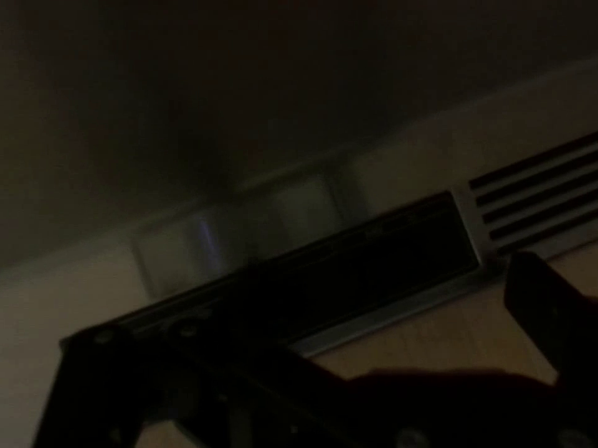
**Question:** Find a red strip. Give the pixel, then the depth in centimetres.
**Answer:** not visible

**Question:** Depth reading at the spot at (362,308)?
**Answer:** 16.1 centimetres

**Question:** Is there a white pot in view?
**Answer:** nope

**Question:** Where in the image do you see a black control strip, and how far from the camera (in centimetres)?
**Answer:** (372,268), 16.1 centimetres

